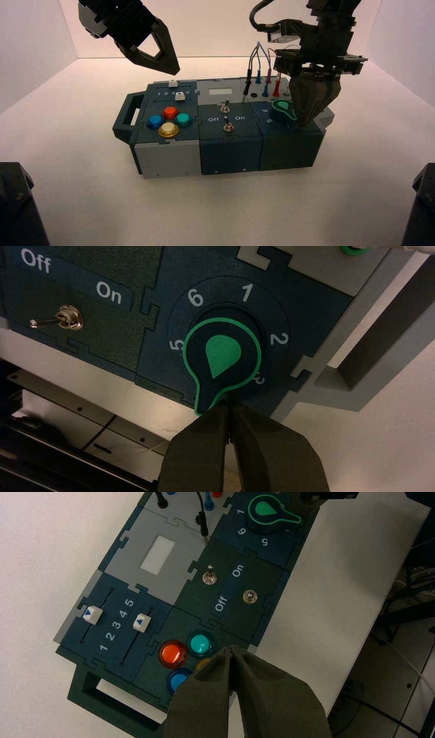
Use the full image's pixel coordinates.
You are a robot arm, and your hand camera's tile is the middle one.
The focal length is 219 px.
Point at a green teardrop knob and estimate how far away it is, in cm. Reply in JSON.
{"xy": [221, 359], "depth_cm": 11.5}
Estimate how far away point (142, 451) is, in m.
0.452
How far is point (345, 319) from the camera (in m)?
0.114
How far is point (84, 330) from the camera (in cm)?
14.7
